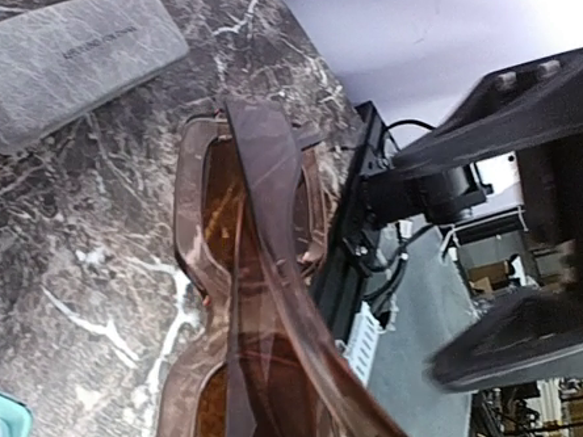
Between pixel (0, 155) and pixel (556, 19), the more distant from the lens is pixel (556, 19).
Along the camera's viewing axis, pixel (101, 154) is ten inches out.
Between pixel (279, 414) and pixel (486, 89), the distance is five inches.
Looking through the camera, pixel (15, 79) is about seven inches away.
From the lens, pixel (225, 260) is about four inches away.
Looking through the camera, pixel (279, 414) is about three inches away.
